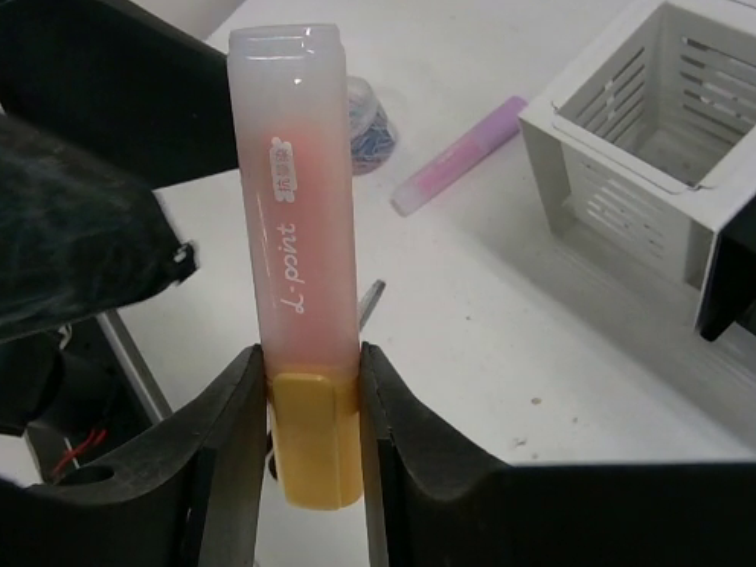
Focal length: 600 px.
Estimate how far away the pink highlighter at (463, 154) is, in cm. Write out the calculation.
Physical size ≈ 12.0 cm
Endpoints: (395, 209), (526, 105)
Size in the image = sqrt((526 - 395)^2 + (209 - 105)^2) = 167 px
Distance from the camera = focal length * physical size / size in the image = 600 * 12.0 / 167 = 43.1 cm
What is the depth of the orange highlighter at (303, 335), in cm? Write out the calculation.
Physical size ≈ 11.0 cm
Endpoints: (284, 27), (314, 509)
Size in the image = sqrt((314 - 284)^2 + (509 - 27)^2) = 483 px
Distance from the camera = focal length * physical size / size in the image = 600 * 11.0 / 483 = 13.7 cm
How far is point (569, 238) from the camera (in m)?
0.394
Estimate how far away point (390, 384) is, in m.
0.113
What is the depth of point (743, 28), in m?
0.261
